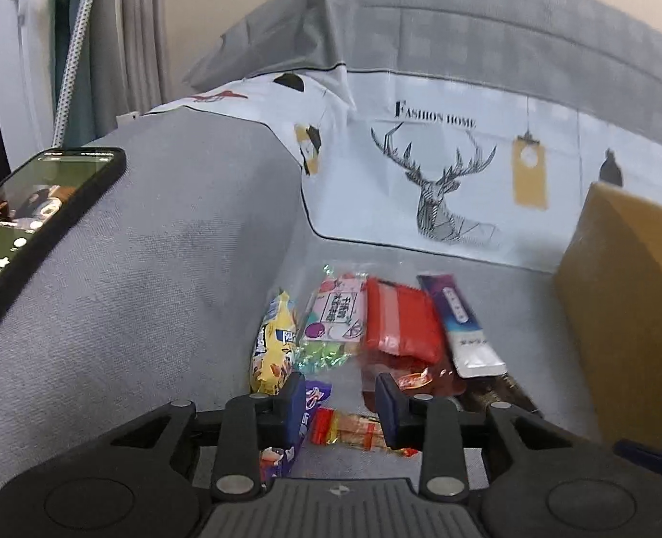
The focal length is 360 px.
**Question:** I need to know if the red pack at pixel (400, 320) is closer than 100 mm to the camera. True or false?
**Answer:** false

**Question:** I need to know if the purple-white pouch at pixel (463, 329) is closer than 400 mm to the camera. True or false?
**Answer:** true

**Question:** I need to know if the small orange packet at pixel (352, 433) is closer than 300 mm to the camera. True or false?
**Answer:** true

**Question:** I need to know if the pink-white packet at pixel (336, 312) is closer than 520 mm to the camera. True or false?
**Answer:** true

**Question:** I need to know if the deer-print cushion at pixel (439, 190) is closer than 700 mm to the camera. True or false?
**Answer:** true

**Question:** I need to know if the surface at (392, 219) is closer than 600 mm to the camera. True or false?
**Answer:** true

